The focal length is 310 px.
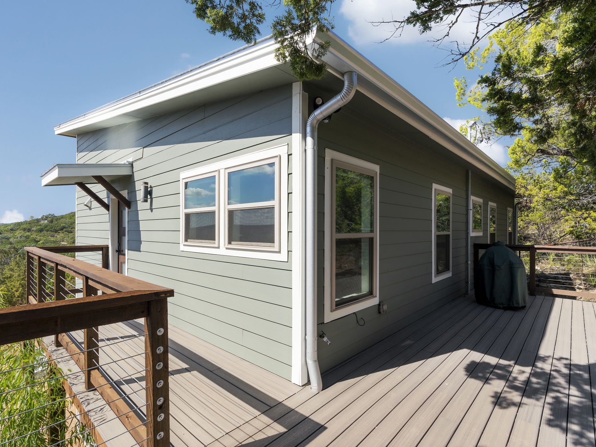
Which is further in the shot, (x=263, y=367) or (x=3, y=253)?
(x=3, y=253)

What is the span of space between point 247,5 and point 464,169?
5.35 m

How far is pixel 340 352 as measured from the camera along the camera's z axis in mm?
2931

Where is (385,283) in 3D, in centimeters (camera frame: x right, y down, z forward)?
(101, 70, 362)

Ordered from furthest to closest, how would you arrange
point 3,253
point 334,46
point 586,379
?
1. point 3,253
2. point 586,379
3. point 334,46

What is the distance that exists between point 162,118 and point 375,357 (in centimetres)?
400

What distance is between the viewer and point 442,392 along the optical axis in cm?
245

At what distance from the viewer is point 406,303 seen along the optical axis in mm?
4076

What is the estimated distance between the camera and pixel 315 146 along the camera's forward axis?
2.51m

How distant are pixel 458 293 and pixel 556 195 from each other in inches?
295

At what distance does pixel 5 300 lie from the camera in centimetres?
422

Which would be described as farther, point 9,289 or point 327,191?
point 9,289

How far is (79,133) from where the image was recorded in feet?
22.0

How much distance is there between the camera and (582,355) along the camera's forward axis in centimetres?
320

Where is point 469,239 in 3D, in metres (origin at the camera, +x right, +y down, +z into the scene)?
(3.41, 0.32, 6.20)

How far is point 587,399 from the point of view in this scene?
2.37 m

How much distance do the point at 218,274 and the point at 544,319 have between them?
4526 millimetres

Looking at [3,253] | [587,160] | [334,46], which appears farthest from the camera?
[3,253]

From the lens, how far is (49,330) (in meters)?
1.19

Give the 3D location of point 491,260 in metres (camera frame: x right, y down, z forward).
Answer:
(3.09, 0.60, 4.99)

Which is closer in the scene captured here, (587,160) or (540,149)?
(587,160)

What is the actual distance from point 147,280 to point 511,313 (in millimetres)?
5415

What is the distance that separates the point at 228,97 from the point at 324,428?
301cm
